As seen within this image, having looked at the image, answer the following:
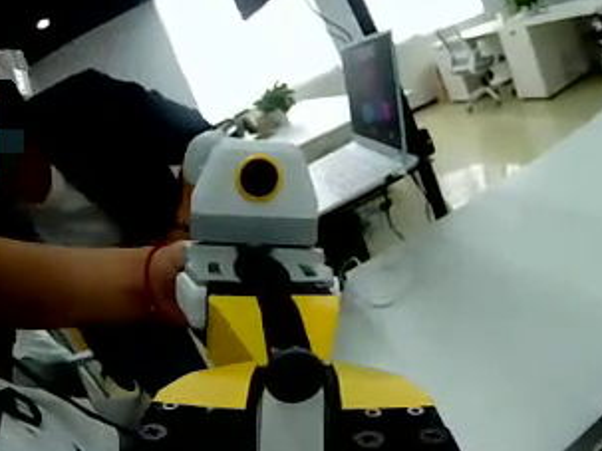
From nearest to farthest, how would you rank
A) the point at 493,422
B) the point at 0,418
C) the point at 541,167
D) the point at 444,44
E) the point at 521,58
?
1. the point at 0,418
2. the point at 493,422
3. the point at 541,167
4. the point at 521,58
5. the point at 444,44

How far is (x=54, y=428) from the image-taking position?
0.23 metres

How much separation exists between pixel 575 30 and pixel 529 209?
3.90 meters

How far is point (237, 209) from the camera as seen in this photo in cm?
24.1

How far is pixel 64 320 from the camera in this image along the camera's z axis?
35.1cm

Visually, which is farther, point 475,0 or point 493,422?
point 475,0

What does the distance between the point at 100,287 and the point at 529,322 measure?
451mm

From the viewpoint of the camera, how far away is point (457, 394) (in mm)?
389

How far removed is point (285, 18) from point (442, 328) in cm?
439.7

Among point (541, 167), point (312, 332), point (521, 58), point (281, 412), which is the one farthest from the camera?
point (521, 58)

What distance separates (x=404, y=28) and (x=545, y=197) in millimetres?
4474

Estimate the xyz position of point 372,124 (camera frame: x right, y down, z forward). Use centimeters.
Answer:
(15.7, -21.7, 88.6)

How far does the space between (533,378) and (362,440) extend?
37.4cm

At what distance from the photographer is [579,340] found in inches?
14.29

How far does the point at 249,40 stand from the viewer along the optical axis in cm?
419.8

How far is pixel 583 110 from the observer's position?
2.74 meters

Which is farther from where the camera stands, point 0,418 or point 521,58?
point 521,58

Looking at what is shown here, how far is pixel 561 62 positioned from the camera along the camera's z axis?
3.22m

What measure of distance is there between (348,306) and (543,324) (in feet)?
0.96

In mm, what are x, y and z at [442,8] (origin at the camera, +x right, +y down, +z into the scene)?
(1752, -2558, 4415)

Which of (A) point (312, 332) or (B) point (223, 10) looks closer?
(A) point (312, 332)

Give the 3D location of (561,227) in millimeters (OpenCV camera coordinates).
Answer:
(387, 16, 545)

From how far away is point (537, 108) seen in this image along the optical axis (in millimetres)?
3251
